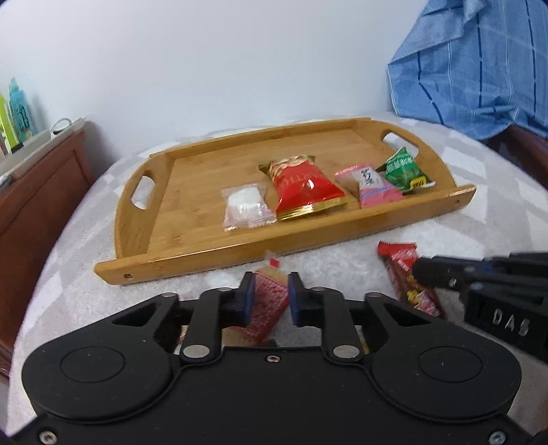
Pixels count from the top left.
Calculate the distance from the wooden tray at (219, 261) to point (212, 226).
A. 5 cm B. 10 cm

A

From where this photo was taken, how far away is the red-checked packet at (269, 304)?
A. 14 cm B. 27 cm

A

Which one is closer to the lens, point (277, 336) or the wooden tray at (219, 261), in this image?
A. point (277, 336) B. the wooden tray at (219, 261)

A

